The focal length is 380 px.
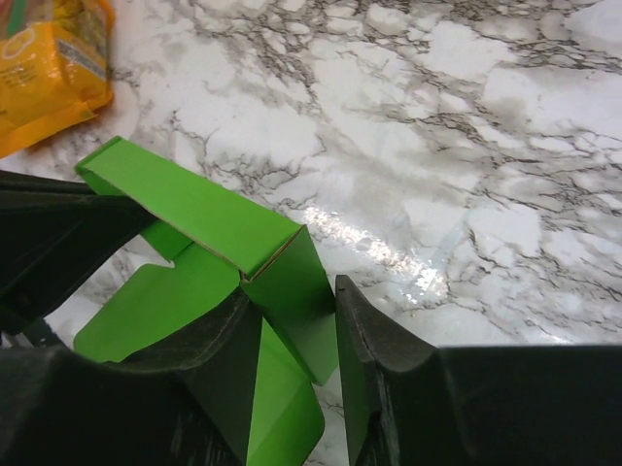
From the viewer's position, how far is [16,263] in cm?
16.9

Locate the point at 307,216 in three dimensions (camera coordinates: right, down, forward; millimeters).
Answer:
(-4, -14, 275)

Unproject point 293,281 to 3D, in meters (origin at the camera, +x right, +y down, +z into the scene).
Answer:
(-0.007, 0.015, 0.122)

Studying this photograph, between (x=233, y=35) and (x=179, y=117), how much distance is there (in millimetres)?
92

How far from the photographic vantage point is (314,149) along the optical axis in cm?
28.8

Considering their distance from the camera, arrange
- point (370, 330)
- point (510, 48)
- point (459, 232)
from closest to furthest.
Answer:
point (370, 330), point (459, 232), point (510, 48)

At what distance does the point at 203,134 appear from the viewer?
12.98 inches

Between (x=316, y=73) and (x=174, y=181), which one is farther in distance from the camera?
(x=316, y=73)

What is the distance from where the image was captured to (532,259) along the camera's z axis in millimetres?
220

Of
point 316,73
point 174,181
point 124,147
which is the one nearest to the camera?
point 174,181

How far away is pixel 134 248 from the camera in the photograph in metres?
0.322

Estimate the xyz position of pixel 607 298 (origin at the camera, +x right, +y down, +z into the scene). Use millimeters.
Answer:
(158, 34, 203)

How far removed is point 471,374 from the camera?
0.109 ft

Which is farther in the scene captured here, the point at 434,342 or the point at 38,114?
the point at 38,114

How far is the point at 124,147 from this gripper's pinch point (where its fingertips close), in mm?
105

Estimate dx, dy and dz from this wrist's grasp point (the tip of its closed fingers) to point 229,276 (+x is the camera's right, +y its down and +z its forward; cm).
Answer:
(-4.2, 0.4, 6.8)

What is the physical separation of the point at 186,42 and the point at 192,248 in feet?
0.790

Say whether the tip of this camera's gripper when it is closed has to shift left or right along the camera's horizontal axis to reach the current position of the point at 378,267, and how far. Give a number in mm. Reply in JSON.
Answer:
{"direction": "right", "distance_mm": 48}

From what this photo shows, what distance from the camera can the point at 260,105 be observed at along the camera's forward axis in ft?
1.038

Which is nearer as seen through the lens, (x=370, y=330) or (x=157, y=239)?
(x=370, y=330)

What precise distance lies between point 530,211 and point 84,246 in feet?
0.812

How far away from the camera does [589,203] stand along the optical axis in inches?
8.55

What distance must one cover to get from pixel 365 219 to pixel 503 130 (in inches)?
4.15

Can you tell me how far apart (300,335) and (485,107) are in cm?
20.5

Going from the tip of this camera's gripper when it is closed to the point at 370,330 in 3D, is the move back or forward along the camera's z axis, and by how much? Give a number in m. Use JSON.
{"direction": "back", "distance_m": 0.059}

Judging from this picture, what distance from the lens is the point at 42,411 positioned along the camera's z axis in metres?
0.032

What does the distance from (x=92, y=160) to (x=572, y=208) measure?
0.257m
